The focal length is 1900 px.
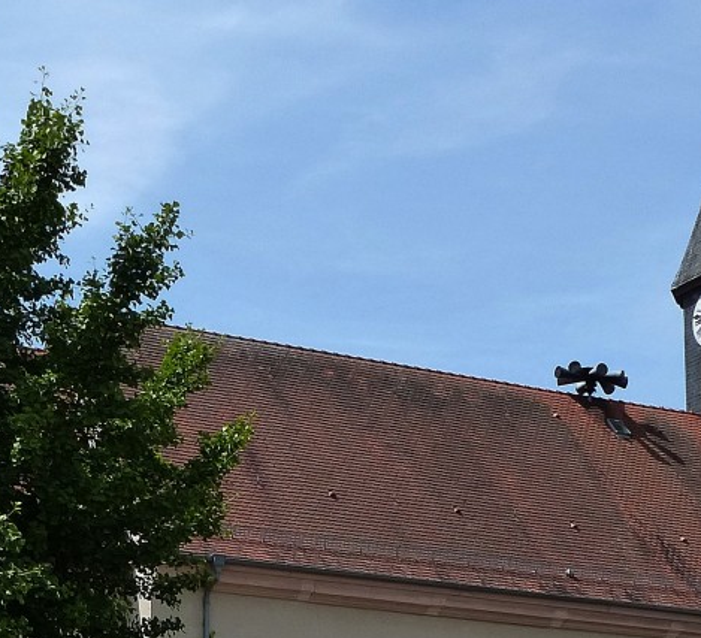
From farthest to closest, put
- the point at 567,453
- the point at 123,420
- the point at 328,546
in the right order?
the point at 567,453 > the point at 328,546 > the point at 123,420

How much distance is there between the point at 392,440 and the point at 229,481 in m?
4.44

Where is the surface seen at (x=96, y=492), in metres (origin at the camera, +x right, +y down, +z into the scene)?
(-2.06, 1.41, 15.42)

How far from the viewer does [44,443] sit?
49.5 feet

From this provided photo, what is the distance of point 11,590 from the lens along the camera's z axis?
13955 mm

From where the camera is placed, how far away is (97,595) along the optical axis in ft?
52.9

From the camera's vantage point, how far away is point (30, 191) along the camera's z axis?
16218 mm

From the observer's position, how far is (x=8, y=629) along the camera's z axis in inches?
563

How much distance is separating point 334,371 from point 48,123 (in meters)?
19.5

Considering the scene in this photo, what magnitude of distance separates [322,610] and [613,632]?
229 inches

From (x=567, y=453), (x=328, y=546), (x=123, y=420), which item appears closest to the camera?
(x=123, y=420)

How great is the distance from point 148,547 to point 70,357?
1.78 m

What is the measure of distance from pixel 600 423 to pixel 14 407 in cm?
2433

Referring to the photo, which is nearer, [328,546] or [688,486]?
[328,546]

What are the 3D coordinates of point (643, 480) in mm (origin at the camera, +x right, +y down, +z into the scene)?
(5731, 3158, 37029)

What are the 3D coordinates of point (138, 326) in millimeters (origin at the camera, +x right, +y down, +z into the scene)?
(-1853, 68, 16642)

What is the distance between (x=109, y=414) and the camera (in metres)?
16.0

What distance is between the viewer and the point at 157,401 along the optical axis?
16.3m

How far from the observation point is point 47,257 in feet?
55.8

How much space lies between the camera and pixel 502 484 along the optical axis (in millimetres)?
34716

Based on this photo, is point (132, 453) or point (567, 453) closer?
point (132, 453)

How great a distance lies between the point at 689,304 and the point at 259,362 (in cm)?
1231
